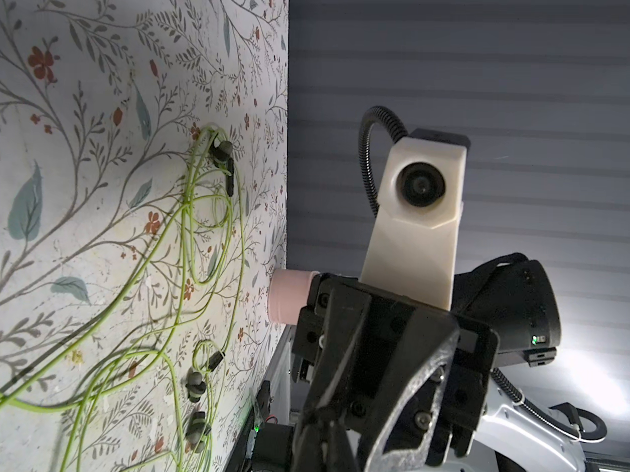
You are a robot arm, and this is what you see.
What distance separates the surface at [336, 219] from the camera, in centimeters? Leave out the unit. 70
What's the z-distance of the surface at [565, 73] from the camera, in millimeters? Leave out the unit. 575
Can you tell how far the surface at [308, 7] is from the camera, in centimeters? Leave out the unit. 61
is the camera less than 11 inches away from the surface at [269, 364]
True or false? false
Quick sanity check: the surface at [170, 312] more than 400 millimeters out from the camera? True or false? false
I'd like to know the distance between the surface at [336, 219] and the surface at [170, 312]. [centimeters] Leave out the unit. 47
